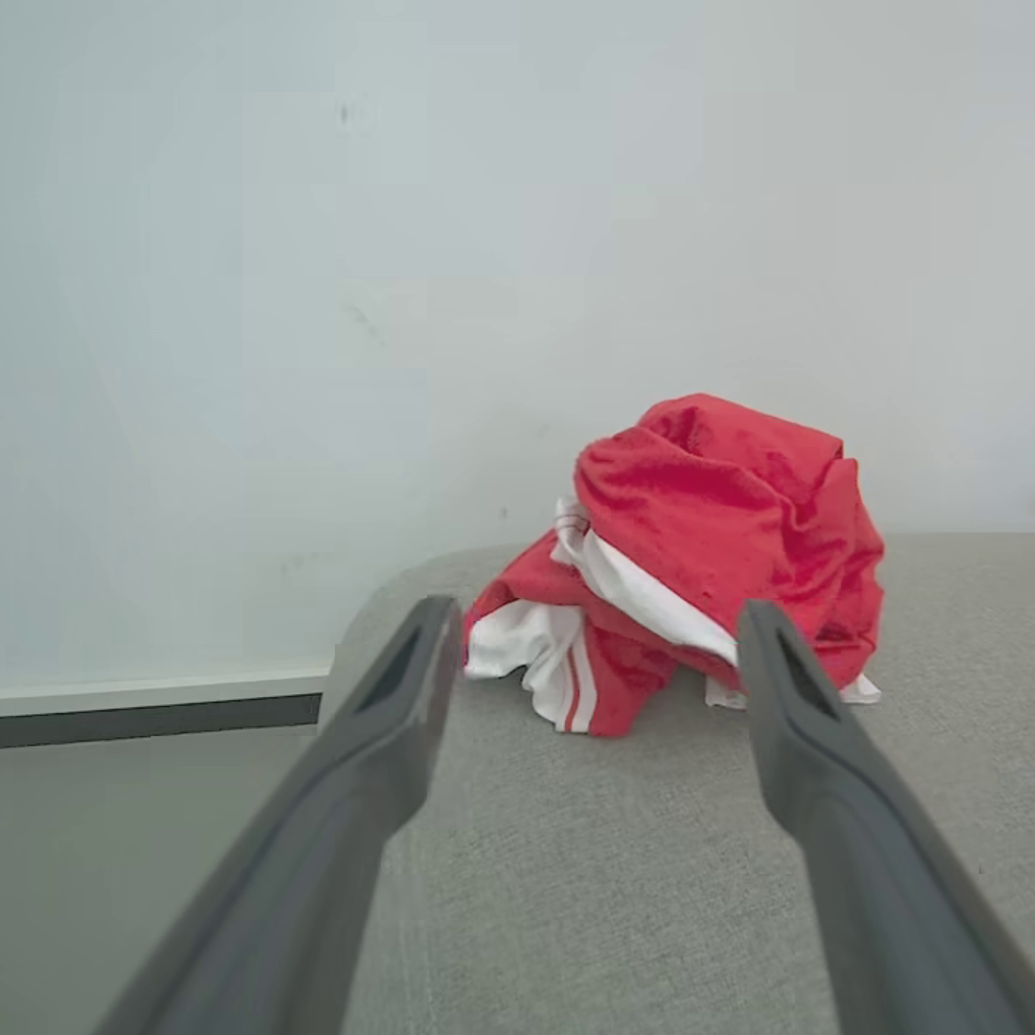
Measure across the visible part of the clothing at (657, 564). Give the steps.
Real span ≈ 17.8 cm
Edges: (486, 587), (880, 536)
Span in the image = sqrt((880 - 486)^2 + (587 - 536)^2) = 397 px
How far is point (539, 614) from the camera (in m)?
0.310
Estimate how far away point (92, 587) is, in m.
0.631
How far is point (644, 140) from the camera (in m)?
0.585
